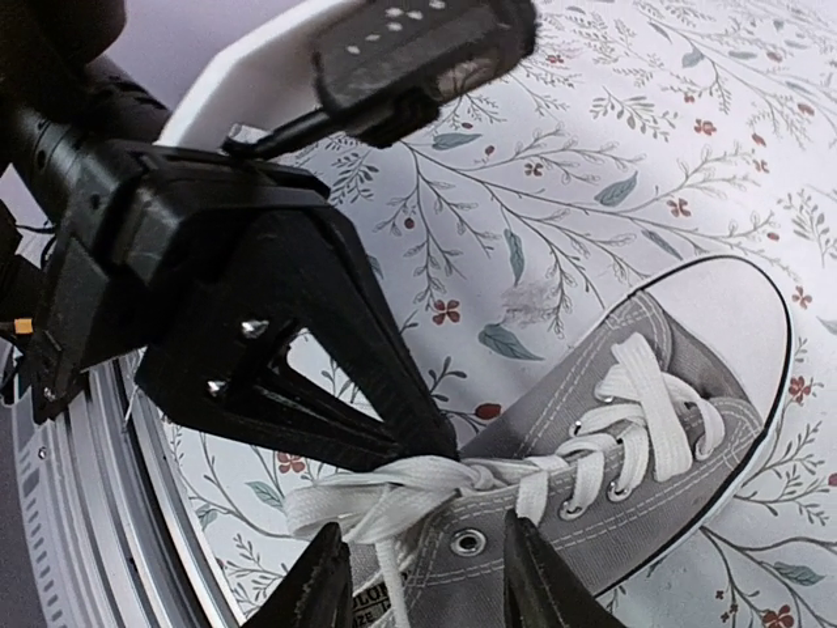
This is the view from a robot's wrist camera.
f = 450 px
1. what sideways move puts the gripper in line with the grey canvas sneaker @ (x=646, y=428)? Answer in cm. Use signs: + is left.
-6.6
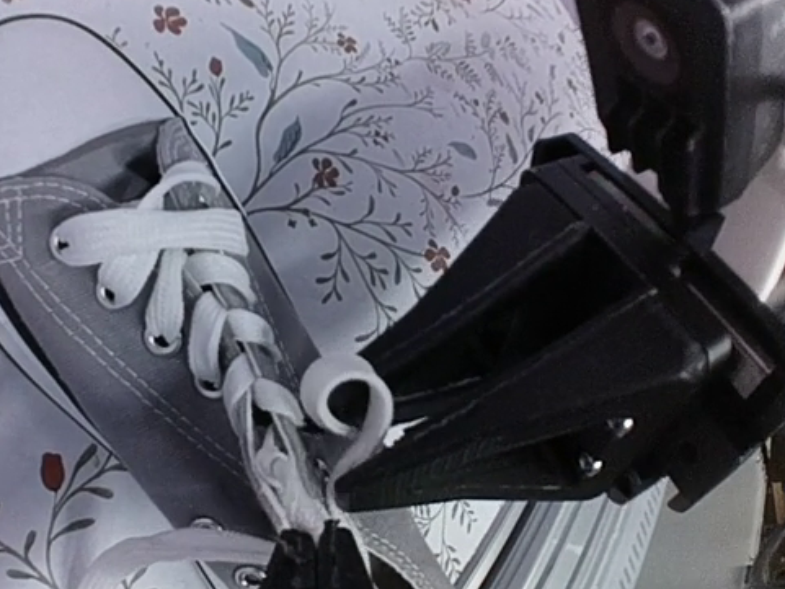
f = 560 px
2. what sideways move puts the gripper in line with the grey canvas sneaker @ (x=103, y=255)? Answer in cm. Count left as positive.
4.8
